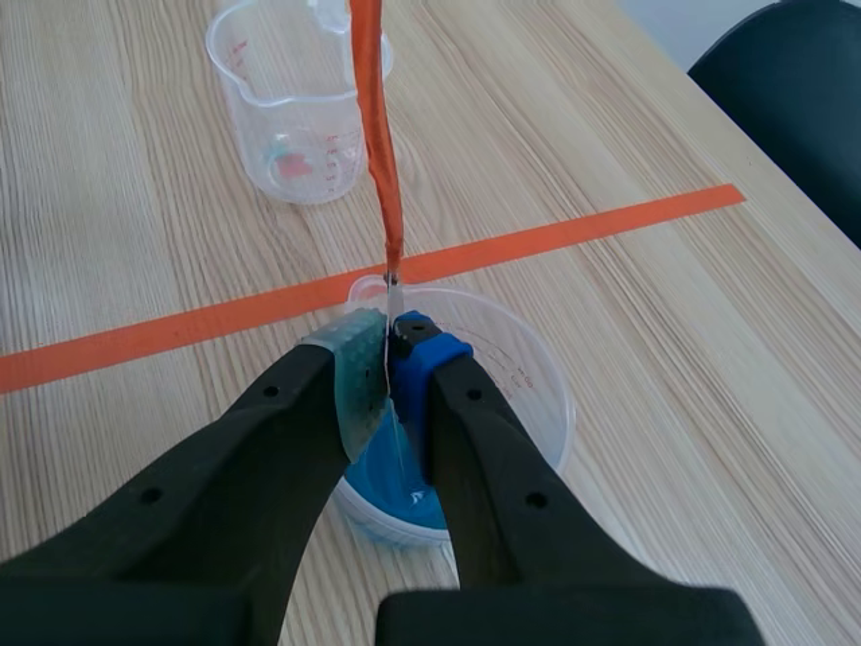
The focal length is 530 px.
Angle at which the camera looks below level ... 58°
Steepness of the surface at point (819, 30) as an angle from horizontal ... 62°
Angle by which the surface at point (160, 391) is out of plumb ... 90°
